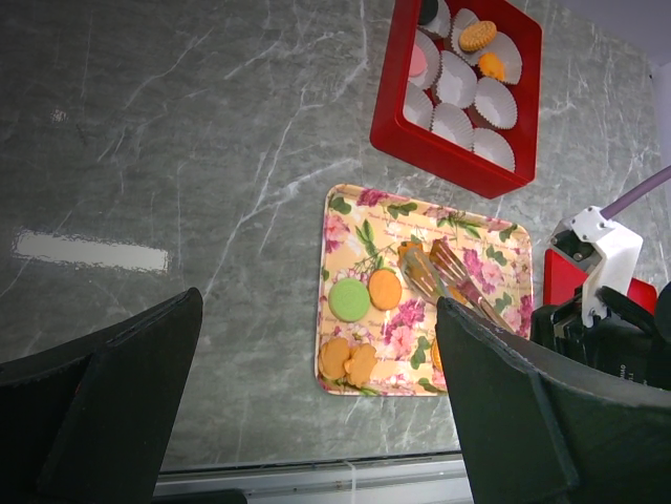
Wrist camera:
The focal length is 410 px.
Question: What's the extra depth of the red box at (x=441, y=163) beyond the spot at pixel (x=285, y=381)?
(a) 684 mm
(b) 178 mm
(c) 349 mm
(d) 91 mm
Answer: (d) 91 mm

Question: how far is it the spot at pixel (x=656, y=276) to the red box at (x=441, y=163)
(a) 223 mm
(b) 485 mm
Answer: (b) 485 mm

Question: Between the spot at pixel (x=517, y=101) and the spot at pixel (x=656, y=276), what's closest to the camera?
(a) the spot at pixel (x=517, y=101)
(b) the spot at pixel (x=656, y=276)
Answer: (a) the spot at pixel (x=517, y=101)

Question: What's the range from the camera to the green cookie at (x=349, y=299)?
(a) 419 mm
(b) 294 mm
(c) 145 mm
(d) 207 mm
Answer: (a) 419 mm

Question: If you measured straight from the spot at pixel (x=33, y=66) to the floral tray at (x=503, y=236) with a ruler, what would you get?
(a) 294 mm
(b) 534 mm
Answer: (b) 534 mm

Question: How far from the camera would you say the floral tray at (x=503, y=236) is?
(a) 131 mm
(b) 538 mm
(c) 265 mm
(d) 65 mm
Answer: (b) 538 mm

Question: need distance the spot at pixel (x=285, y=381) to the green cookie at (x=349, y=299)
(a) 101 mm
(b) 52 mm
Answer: (a) 101 mm

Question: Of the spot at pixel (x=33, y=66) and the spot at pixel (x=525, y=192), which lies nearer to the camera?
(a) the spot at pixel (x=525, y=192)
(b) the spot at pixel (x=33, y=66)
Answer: (b) the spot at pixel (x=33, y=66)

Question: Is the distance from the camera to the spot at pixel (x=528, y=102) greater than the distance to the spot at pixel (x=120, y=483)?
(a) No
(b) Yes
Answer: (b) Yes

